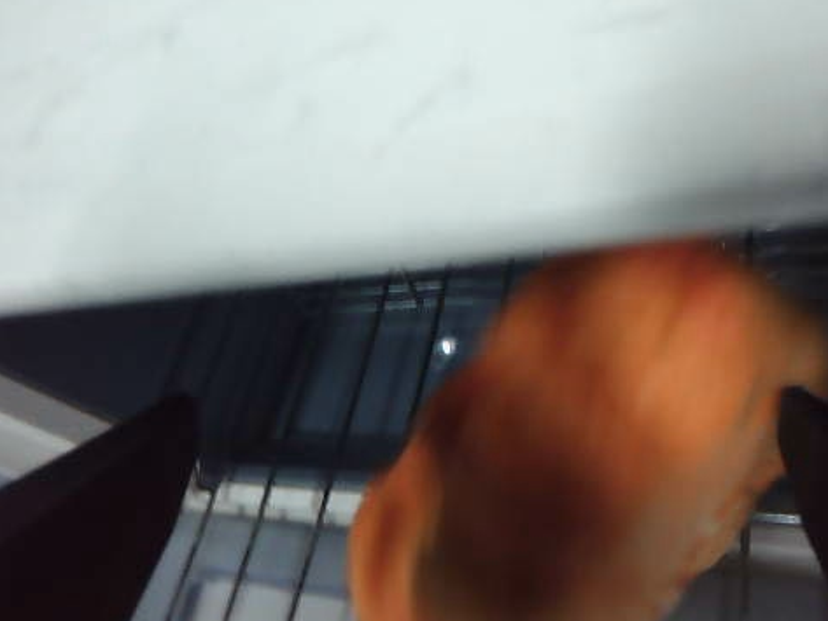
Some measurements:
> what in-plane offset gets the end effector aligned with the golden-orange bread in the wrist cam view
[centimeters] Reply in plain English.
That's 1.4 centimeters right and 0.3 centimeters down.
